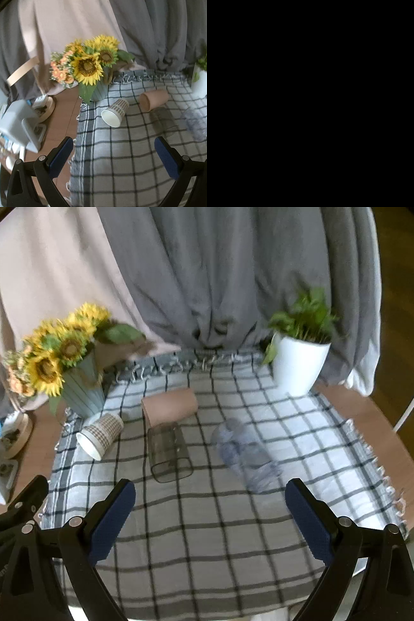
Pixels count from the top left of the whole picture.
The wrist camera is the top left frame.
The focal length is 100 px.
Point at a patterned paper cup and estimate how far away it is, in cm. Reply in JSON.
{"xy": [115, 112], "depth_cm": 30.6}
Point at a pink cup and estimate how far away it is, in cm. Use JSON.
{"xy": [154, 100], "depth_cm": 32.5}
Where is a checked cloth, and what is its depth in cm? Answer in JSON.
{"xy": [123, 160], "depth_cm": 25.9}
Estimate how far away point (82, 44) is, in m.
0.27
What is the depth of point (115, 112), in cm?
30.5
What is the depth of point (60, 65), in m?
0.24
